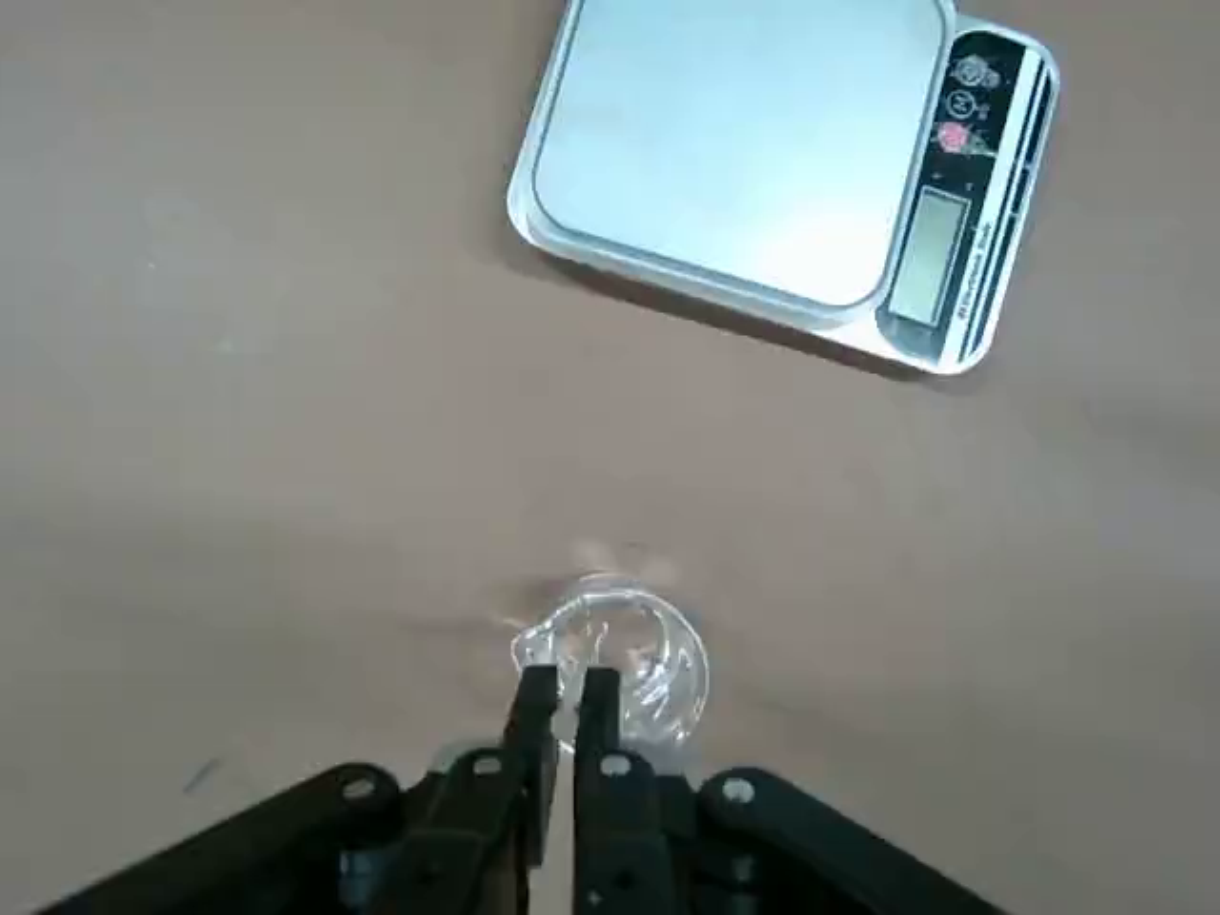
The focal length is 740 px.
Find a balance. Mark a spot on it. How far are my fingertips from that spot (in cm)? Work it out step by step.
Where the fingertips would meet: pixel (574, 708), depth ≈ 15.6 cm
Balance: pixel (742, 153), depth ≈ 27.8 cm
Forward = object depth - fingertip depth = 27.8 - 15.6 = 12.2 cm
Right of the fingertips ≈ 5.7 cm
Down from the fingertips ≈ -16.9 cm
Straight-line distance = √(forward² + right² + down²) = √(12.2² + 5.7² + (-16.9)²) = 21.6 cm
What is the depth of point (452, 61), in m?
0.307
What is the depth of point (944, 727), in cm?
31.1
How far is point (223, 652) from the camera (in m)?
0.296
